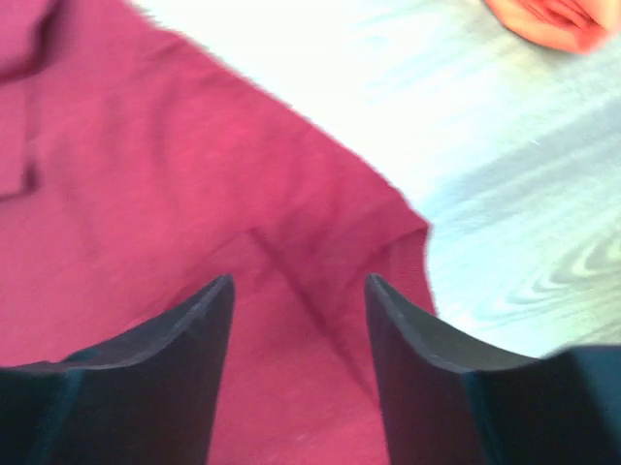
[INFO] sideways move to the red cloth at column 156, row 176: Left: 7.9 centimeters.
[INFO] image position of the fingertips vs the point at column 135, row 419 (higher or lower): Higher.
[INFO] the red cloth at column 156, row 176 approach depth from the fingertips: 7.8 centimeters.
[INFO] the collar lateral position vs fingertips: Left: 14.4 centimeters.
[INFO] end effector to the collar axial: 13.2 centimeters.
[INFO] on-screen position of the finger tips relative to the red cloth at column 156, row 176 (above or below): Below.
